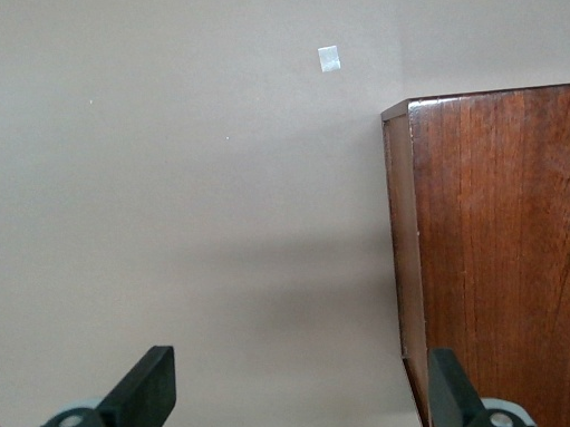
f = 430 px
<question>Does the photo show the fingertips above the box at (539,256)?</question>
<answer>No</answer>
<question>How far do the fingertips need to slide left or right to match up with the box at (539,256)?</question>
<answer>Right 18.9 cm</answer>
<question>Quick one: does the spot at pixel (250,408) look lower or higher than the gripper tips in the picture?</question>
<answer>Lower</answer>
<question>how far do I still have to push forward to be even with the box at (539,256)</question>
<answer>Approx. 20.4 cm</answer>
